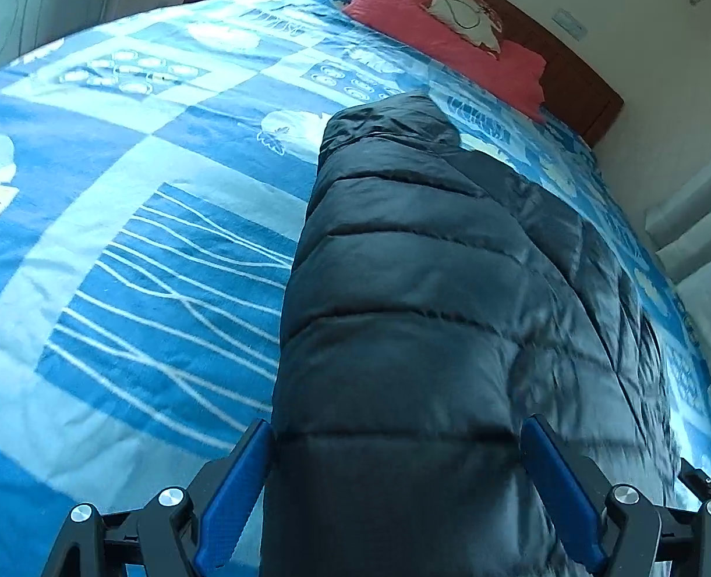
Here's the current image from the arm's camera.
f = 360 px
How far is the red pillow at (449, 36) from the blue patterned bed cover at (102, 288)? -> It comes to 1283 mm.
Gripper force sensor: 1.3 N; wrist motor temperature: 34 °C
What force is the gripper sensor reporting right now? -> 1.3 N
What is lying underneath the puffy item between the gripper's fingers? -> A blue patterned bed cover
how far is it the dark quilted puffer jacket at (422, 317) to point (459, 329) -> Straight line: 13 mm.
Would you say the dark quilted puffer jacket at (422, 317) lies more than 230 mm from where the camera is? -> no
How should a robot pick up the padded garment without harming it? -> Grip a fold of the fabric gently and lift slowly so the material doesn't snag or tear.
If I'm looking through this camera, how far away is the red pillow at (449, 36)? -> Approximately 981 mm.
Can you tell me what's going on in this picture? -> A two-fingered gripper is positioned over a dark quilted puffer jacket laid on a bed with a blue patterned cover, with red pillows and a wooden headboard in the background.
